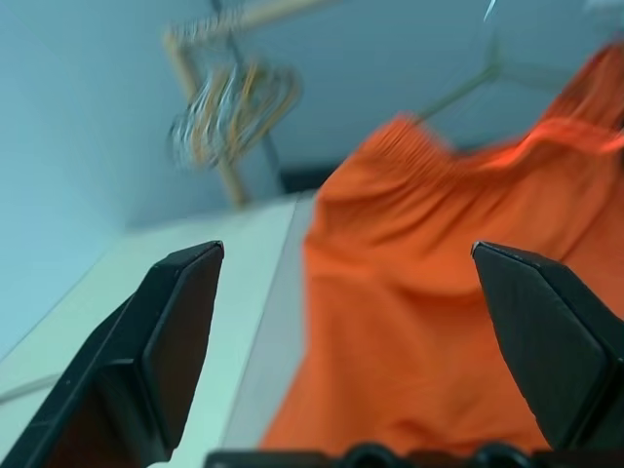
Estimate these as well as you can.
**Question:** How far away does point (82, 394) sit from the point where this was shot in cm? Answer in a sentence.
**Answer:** The depth is 6cm.

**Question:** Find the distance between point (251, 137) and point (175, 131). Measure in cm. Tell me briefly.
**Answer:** Just about 12cm.

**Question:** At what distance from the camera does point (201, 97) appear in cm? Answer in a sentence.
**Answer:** The camera is 64cm from point (201, 97).

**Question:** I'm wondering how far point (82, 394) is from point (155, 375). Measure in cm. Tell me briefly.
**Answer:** Around 1cm, point to point.

